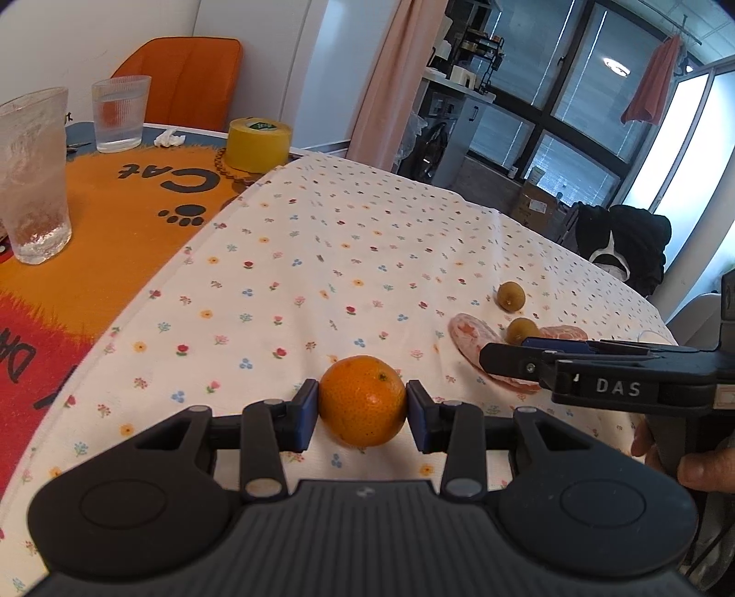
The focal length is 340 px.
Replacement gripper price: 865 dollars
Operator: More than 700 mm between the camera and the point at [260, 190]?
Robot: no
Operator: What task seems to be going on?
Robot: picking up fruit
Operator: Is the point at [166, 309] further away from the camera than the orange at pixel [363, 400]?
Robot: yes
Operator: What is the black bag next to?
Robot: a cardboard box
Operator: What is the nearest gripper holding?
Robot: an orange fruit
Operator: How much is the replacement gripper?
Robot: The replacement gripper costs 865 dollars.
